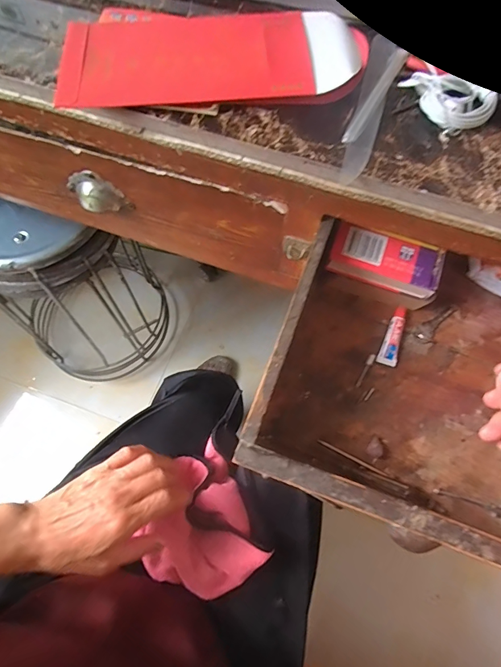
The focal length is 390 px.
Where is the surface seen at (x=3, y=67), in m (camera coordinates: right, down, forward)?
(-0.173, -0.186, 0.266)

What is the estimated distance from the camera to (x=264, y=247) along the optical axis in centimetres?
40.7

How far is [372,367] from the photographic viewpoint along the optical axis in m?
0.404

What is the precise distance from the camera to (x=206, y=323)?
3.555ft

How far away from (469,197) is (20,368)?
1250mm

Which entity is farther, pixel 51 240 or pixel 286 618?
pixel 51 240

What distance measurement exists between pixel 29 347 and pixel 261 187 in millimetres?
1076

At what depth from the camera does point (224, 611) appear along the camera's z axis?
44.6cm

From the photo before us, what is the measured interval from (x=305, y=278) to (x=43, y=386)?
44.13 inches

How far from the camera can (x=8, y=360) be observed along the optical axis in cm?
113.9

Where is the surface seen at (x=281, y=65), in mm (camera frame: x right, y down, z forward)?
(21, -179, 256)

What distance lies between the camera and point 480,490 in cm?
37.5

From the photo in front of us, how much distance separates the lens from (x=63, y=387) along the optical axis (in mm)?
1219

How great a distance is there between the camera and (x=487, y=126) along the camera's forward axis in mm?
259

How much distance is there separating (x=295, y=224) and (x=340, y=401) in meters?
0.182

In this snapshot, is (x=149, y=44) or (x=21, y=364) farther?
(x=21, y=364)

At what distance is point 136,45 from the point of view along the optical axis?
0.891 ft

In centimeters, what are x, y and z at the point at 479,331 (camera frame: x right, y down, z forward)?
(24.0, -0.2, 41.1)

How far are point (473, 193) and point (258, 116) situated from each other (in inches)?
5.74

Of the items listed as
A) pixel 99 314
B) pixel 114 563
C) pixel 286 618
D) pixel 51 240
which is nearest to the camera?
pixel 114 563

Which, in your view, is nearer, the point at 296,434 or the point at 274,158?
the point at 274,158

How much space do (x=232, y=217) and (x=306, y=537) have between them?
15.19 inches

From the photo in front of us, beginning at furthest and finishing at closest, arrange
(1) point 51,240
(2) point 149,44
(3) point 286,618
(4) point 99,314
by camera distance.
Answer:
(4) point 99,314
(1) point 51,240
(3) point 286,618
(2) point 149,44
